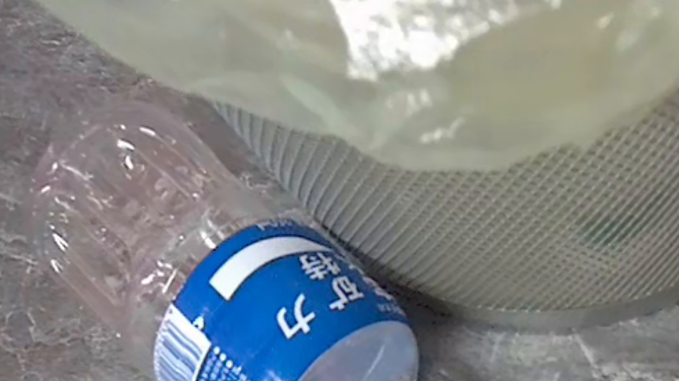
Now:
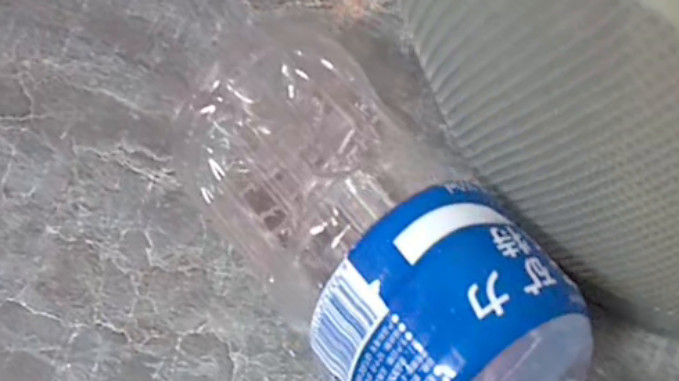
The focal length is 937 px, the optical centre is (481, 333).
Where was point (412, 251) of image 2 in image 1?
[226, 287]
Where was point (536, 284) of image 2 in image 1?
[343, 300]
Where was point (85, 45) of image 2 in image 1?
out of view
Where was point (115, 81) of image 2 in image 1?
out of view
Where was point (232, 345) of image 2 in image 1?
out of view
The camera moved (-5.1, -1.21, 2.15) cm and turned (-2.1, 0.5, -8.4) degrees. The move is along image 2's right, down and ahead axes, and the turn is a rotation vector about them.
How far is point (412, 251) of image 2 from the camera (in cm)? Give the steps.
In image 1: (226, 287)
Lens distortion: small
Corrected for the turn = (226, 287) rotated by (2.1, -0.5, 8.4) degrees = (228, 215)
Shift in x = 228 - 412 = -184 px
Pixels from centre = 228 - 481 = -253 px
Depth = (focal length * move right - pixels from centre * move ahead) / shift = (937 * (-5.1) - (-253) * 2.15) / (-184) = (-4778.7 - (-543.95)) / (-184) = -4234.75 / (-184) = 23.0 cm
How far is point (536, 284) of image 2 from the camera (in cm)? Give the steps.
In image 1: (343, 300)
Lens distortion: small
Corrected for the turn = (343, 300) rotated by (2.1, -0.5, 8.4) degrees = (343, 245)
Shift in x = 343 - 536 = -193 px
Pixels from centre = 343 - 481 = -138 px
Depth = (focal length * move right - pixels from centre * move ahead) / shift = (937 * (-5.1) - (-138) * 2.15) / (-193) = (-4778.7 - (-296.7)) / (-193) = -4482 / (-193) = 23.2 cm
